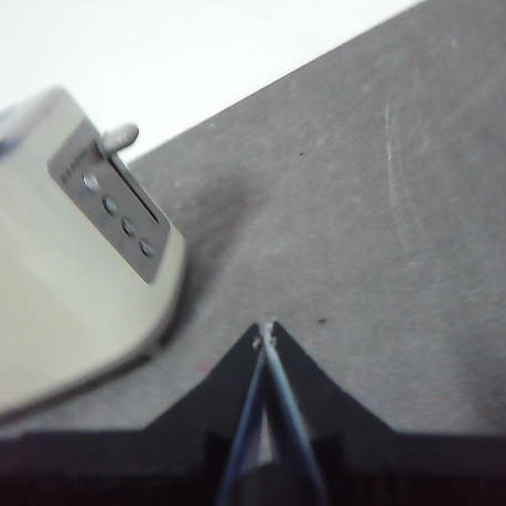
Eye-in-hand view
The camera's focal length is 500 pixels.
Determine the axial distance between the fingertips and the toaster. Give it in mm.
approximately 189 mm

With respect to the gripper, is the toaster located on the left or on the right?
left

